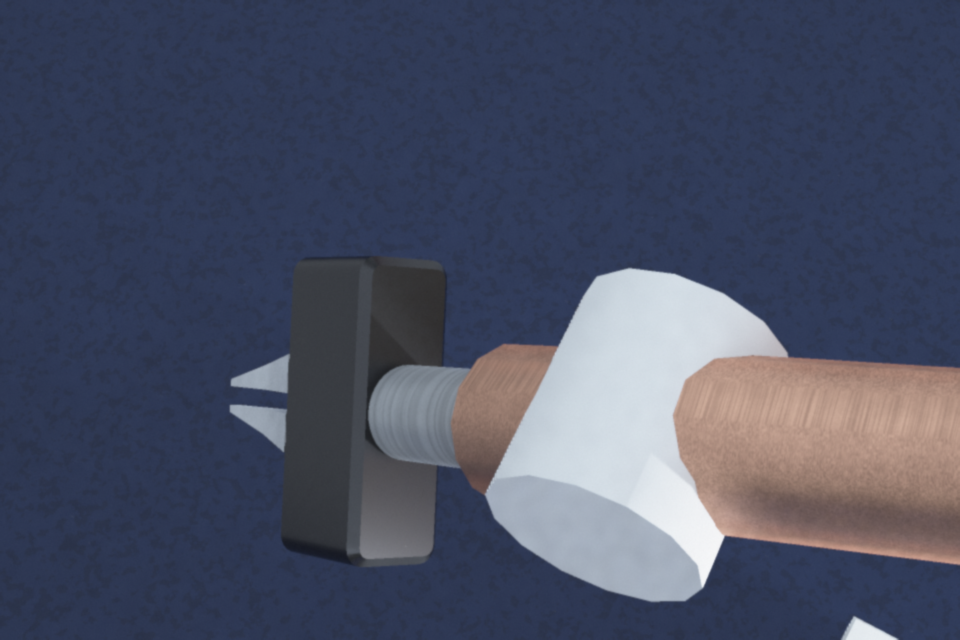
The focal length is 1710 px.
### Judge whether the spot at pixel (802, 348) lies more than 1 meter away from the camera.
yes

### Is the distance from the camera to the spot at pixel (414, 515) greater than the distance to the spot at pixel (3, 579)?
no

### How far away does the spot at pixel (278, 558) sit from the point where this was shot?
1.93 meters

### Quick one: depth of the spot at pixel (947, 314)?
2.09 meters

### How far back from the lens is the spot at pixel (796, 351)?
2.06 meters

